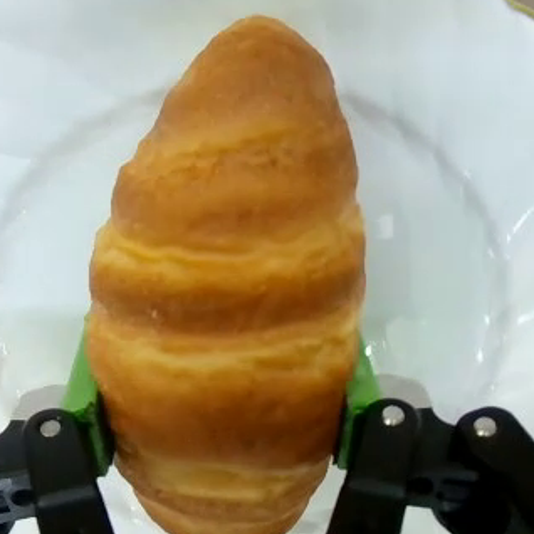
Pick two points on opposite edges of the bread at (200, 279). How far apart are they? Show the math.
Physical span: about 5.3 cm
Endpoints: (92, 271), (361, 293)
Span in pixels = sqrt((361 - 92)^2 + (293 - 271)^2) = 270 px
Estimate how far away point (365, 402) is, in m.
0.106
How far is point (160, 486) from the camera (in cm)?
11.5
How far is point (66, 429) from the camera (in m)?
0.101
